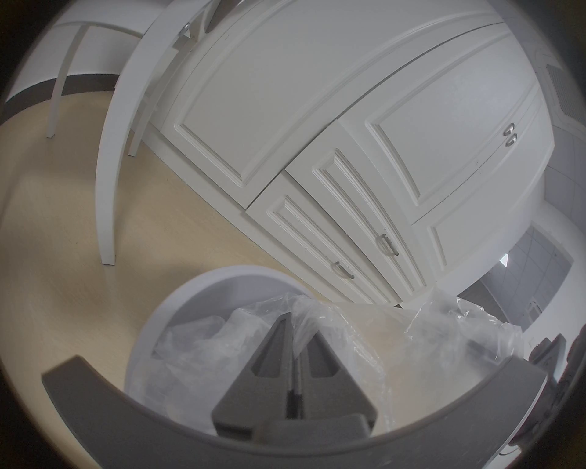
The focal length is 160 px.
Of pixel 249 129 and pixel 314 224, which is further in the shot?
pixel 314 224

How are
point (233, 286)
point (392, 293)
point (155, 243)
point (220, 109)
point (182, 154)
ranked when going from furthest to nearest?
1. point (392, 293)
2. point (182, 154)
3. point (220, 109)
4. point (155, 243)
5. point (233, 286)

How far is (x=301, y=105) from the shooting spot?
1.034 feet

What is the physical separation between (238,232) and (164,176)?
310 mm

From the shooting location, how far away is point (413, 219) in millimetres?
433

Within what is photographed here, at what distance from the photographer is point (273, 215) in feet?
1.575

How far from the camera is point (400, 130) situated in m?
0.312

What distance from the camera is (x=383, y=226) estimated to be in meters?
0.443

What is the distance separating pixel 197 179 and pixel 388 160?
57.1 cm

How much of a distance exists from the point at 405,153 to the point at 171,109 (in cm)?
68.8

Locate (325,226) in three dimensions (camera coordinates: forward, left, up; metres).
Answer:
(0.480, -0.100, 0.026)

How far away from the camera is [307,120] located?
1.094 ft

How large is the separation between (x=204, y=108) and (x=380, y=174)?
513 mm

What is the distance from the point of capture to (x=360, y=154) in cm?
35.3

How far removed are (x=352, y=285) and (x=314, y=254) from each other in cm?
22.5

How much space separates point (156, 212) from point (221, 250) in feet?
0.674

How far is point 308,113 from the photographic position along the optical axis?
32.4cm

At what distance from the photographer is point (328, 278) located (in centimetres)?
59.7

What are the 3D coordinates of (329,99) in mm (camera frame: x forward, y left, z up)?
(299, -88, 324)

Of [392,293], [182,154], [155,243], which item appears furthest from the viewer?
[392,293]

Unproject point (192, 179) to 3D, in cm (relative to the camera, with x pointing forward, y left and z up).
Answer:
(44.9, 33.0, 18.3)

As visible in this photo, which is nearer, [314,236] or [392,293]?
[314,236]
